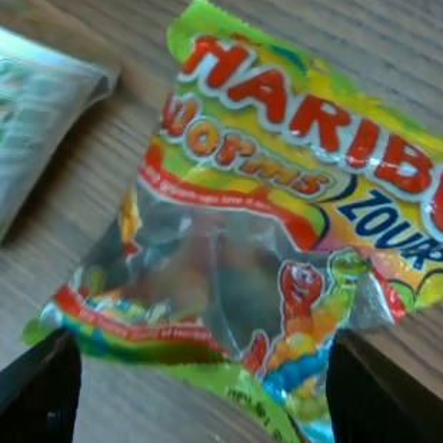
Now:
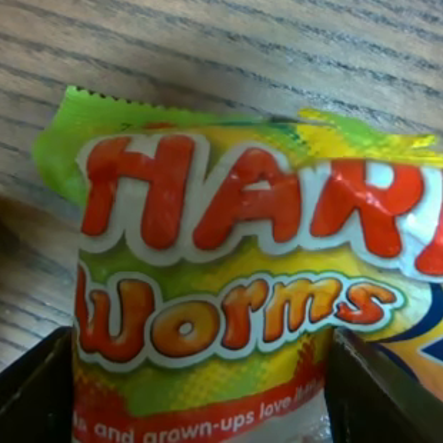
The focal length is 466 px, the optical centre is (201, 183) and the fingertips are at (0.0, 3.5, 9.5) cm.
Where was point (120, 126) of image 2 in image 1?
[218, 29]
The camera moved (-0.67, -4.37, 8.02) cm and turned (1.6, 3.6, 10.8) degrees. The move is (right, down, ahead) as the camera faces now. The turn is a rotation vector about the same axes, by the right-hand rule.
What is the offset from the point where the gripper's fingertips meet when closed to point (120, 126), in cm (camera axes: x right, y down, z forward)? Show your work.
Match in image 1: (218, 29)
Lens distortion: small
With the camera's turn undone = (218, 29) rotated by (-1.6, -3.6, -10.8) degrees = (161, 45)
Parallax in y = 45 - 126 = -81 px
Pixels from centre = 45 - 183 = -138 px
Depth = (focal length · move down - pixels from centre · move ahead) / parallax = (466 · (-4.37) - (-138) · 8.02) / (-81) = (-2036.42 - (-1106.76)) / (-81) = -929.66 / (-81) = 11.5 cm
Right of the camera = (x - centre x) · depth / focal length = (120 - 201) · 11.5 / 466 = -2.0 cm
Down from the camera = (y - centre y) · depth / focal length = (126 - 183) · 11.5 / 466 = -1.4 cm
Offset = (right, down, depth) - fingertips = (-2.0, -1.4, 11.5) - (0.0, 3.5, 9.5) = (-2.0, -4.9, 2.0) cm
If I closed now, would that point be between the fingertips? no
